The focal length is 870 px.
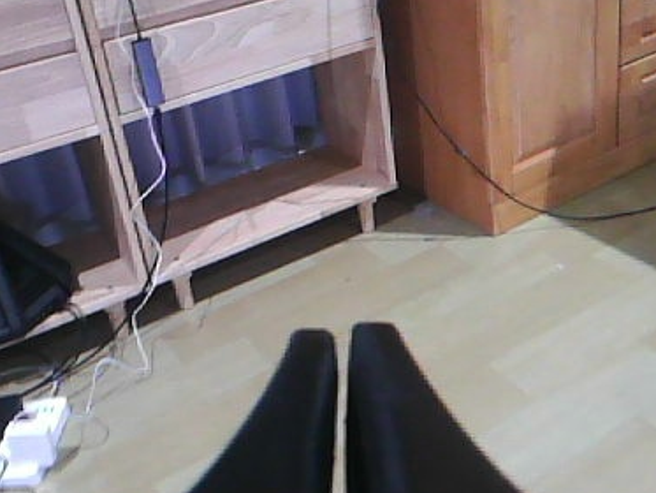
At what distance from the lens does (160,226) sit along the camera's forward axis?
187.8 centimetres

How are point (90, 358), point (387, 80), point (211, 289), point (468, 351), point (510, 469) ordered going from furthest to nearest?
point (387, 80) > point (211, 289) > point (90, 358) > point (468, 351) > point (510, 469)

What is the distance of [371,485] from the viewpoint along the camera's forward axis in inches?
3.34

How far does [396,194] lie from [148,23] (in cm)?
83.2

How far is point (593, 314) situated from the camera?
1.637m

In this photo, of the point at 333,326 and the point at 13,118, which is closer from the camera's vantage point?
the point at 13,118

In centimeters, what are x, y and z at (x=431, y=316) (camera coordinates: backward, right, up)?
(-169.6, 20.0, -13.4)

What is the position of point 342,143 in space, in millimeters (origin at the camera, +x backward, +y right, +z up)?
(-2081, 34, 247)

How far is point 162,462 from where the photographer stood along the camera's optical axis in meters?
1.464

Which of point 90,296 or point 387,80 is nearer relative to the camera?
point 90,296

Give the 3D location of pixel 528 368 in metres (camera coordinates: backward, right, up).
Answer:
(-1.535, 0.348, -0.211)

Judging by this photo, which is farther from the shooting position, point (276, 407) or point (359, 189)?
point (359, 189)

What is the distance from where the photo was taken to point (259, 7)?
5.225 ft

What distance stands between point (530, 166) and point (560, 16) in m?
0.327

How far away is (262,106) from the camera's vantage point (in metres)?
2.124

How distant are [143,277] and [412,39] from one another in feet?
2.505

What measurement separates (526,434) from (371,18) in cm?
84.7

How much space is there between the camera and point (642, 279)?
170.9 centimetres

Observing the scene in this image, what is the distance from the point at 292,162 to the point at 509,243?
55.2 cm

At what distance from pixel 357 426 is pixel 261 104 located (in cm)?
206.0

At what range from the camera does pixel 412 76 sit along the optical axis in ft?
6.343

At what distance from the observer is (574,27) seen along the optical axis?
179.8cm

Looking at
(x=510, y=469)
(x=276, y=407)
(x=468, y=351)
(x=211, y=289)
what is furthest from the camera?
(x=211, y=289)
